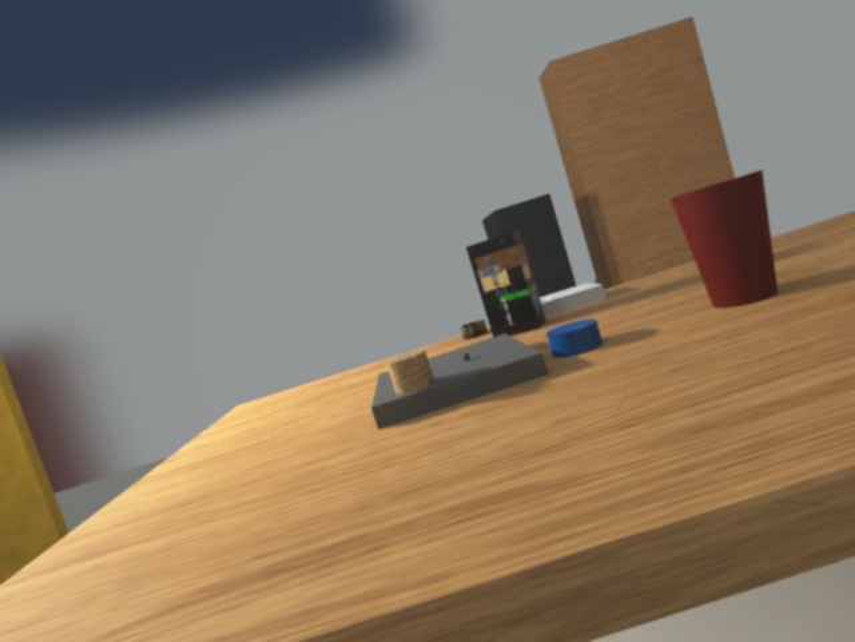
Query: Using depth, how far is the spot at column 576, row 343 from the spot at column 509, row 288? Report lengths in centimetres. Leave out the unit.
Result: 20
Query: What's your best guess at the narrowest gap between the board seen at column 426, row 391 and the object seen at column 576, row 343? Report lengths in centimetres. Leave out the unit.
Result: 2
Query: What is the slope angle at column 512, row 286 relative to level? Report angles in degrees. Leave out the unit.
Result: 90
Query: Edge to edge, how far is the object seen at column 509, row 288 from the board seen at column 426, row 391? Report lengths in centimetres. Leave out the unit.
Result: 8
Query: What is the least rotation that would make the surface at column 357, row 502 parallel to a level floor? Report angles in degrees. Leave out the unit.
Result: 0
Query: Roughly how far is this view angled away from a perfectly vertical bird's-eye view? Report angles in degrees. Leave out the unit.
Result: 85
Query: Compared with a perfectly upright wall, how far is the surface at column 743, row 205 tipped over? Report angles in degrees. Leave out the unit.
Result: 6
